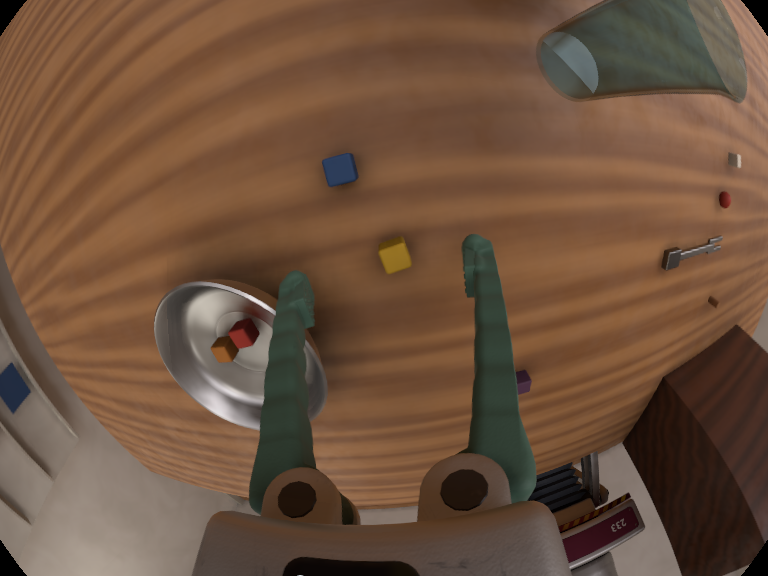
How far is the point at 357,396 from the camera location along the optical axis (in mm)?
262

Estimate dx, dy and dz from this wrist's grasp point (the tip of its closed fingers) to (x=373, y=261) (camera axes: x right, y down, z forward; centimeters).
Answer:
(-0.8, -0.7, 2.4)

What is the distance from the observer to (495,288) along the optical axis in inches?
4.31

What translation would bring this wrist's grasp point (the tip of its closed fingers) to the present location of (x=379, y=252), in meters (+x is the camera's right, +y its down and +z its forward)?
(-0.004, -0.011, 0.002)

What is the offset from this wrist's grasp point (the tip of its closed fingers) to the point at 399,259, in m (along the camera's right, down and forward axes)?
(0.009, -0.006, 0.004)

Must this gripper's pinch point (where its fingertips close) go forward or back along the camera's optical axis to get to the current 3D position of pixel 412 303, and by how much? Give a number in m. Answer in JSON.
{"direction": "forward", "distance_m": 0.039}

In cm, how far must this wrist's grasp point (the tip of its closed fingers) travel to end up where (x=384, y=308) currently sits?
5.0

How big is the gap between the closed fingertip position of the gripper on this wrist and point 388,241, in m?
0.023

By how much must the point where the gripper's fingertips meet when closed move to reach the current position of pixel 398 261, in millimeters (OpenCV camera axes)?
(9, -5, 4)

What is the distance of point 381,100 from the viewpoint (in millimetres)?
146

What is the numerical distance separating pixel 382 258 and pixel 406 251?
0.63 inches

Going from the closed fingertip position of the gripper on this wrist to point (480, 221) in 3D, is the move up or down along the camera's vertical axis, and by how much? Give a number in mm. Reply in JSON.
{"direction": "up", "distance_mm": 35}

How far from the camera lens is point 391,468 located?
33.8 cm

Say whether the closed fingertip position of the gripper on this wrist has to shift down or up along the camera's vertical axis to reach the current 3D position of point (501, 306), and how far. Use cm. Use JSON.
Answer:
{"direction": "down", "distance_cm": 1.9}

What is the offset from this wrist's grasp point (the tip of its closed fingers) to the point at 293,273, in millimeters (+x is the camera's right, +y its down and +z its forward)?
(-56, 3, -10)

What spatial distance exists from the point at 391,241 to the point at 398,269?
2.0cm

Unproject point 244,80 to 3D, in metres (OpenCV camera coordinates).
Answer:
(-0.095, -0.142, 0.134)

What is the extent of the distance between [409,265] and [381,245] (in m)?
0.023

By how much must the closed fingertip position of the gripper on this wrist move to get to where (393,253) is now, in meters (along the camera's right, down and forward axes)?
(0.005, -0.010, 0.002)

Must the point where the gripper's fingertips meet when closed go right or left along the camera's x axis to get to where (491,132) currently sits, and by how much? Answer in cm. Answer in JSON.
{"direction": "right", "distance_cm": 7.1}
